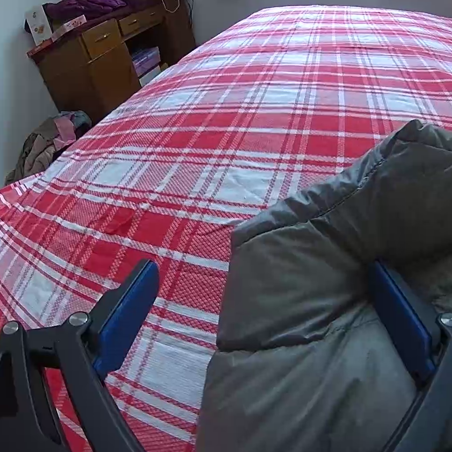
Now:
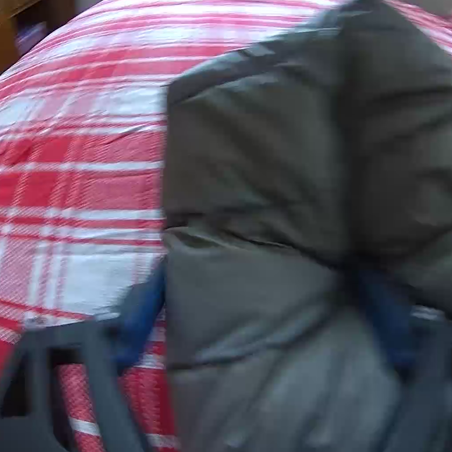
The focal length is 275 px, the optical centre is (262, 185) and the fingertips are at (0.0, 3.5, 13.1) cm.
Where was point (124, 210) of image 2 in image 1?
[211, 313]
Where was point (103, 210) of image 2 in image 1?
[192, 307]
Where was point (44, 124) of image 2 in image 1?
[145, 196]
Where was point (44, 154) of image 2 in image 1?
[142, 232]
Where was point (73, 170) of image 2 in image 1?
[169, 258]
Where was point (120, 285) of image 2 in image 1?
[195, 381]
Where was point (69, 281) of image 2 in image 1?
[151, 363]
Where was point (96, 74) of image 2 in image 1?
[202, 142]
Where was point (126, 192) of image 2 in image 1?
[216, 294]
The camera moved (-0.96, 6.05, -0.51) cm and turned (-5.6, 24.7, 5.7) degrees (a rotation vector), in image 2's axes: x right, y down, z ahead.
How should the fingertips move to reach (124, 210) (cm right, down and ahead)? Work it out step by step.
Match in image 1: (211, 313)
Lens distortion: too large to triangulate
Estimated depth ≈ 15.0 cm
Right of the camera ≈ -8.3 cm
Down from the camera ≈ 1.5 cm
Offset = (right, down, depth) − fingertips = (-8.3, 1.5, 15.0) − (0.0, 3.5, 13.1) = (-8.3, -2.0, 1.9) cm
Between the fingers? no
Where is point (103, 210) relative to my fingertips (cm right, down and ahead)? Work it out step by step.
Match in image 1: (192, 307)
Lens distortion: too large to triangulate
Estimated depth ≈ 14.8 cm
Right of the camera ≈ -9.8 cm
Down from the camera ≈ 1.5 cm
Offset = (right, down, depth) − fingertips = (-9.8, 1.5, 14.8) − (0.0, 3.5, 13.1) = (-9.8, -2.0, 1.7) cm
Between the fingers? no
